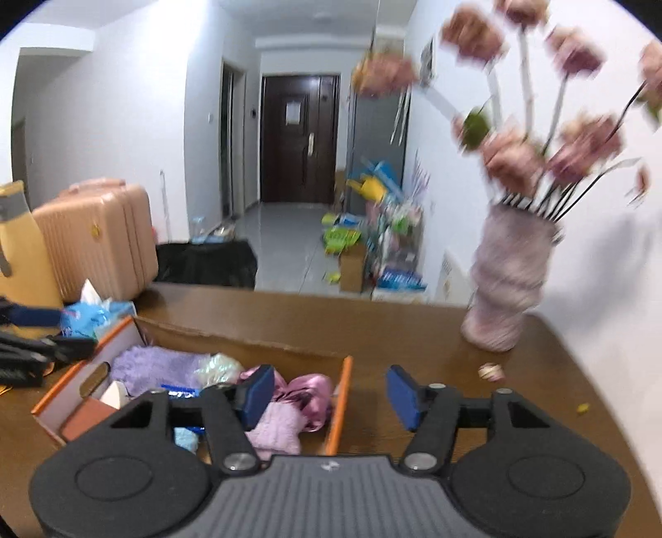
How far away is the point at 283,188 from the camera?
14.946 ft

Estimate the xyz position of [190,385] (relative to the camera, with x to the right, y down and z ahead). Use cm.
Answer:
(-17.5, 10.6, 34.4)

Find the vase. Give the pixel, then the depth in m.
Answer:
(507, 290), 0.417 m

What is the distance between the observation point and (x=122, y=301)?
503mm

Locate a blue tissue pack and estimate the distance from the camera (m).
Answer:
[97, 317], 0.396 m

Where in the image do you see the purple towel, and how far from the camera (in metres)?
[157,368], 0.347 metres

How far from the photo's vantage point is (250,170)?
4125 millimetres

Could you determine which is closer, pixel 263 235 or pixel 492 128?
pixel 492 128

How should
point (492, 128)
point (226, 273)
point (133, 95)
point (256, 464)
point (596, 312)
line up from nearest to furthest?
point (256, 464) → point (492, 128) → point (596, 312) → point (226, 273) → point (133, 95)

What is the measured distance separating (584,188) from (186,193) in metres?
2.868

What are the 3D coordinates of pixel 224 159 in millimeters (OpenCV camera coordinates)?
(-1304, -1700, 3299)

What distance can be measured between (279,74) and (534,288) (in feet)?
15.779

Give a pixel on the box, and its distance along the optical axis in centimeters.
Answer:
(339,406), 28.5 centimeters

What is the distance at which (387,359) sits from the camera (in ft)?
1.502

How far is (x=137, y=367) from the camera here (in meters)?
0.345

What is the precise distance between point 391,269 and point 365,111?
159.9 cm

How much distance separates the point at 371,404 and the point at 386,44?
12.246 ft

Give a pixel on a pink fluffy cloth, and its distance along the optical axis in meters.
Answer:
[277, 431], 0.280 meters

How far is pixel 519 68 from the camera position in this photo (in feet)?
1.947

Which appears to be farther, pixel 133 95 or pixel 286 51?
pixel 286 51

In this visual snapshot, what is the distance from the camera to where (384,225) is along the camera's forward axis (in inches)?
81.55

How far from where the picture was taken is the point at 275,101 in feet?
12.772
